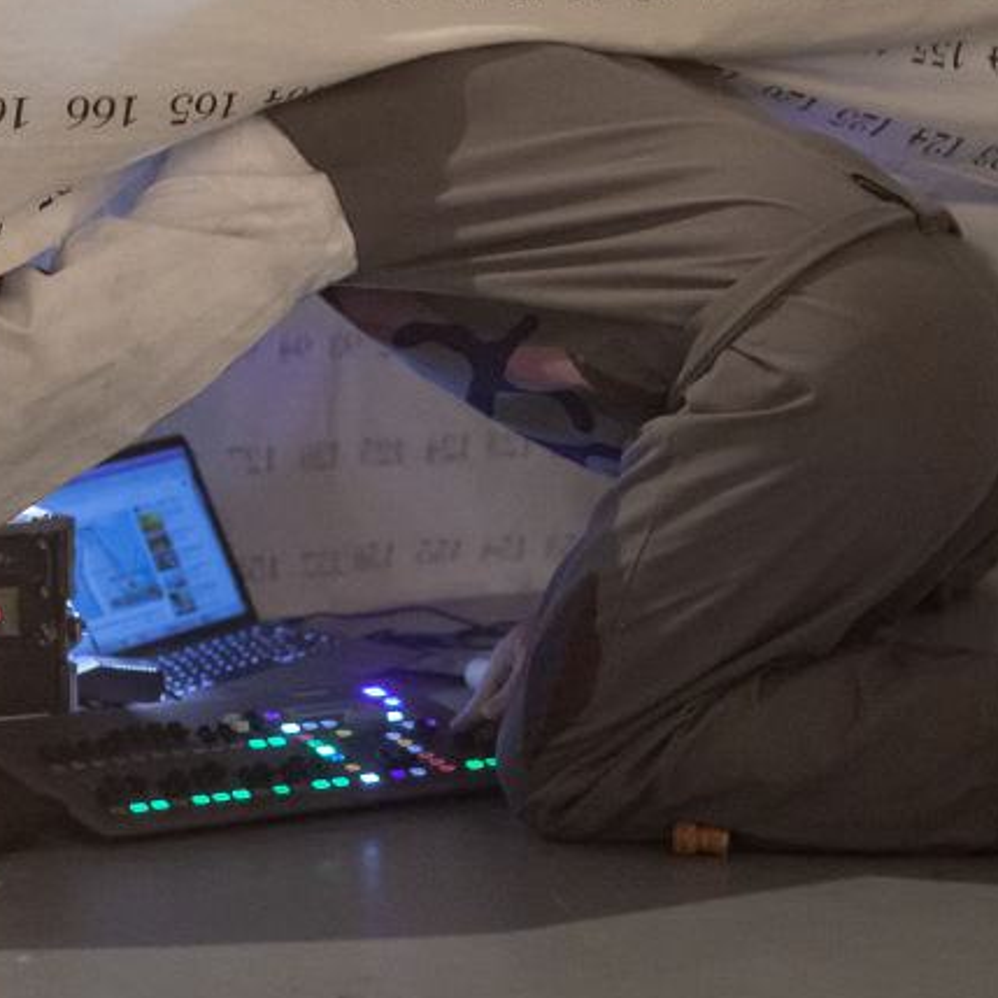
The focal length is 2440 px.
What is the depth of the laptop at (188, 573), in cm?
257.0
